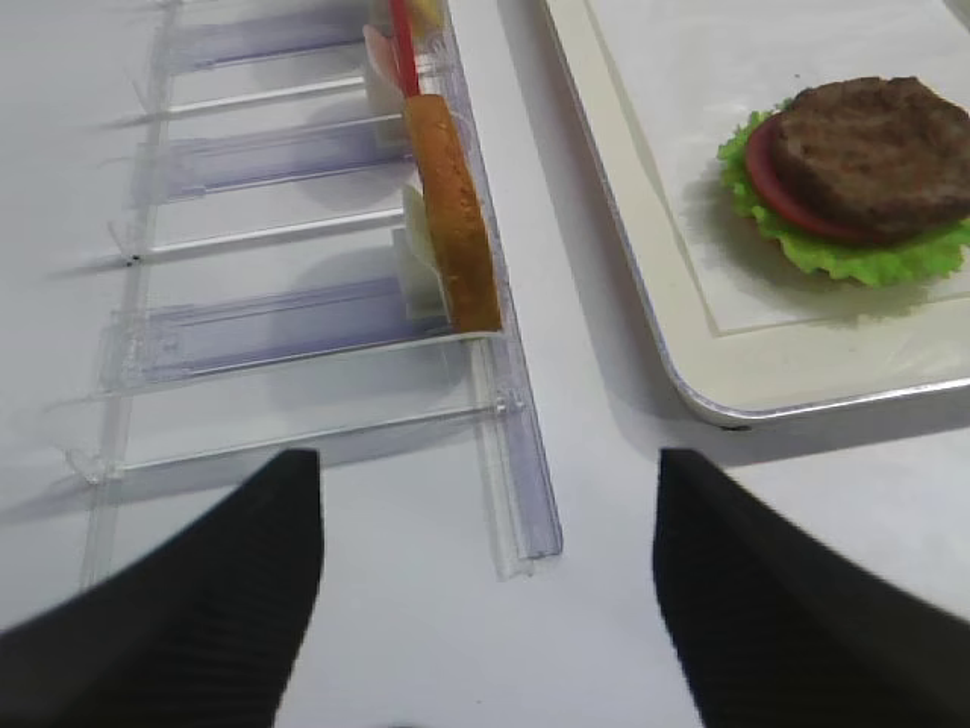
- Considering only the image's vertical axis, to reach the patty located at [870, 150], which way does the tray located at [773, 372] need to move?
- up
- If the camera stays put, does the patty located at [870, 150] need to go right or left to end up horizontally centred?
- left
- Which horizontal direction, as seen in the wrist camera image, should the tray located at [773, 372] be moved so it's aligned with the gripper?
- left
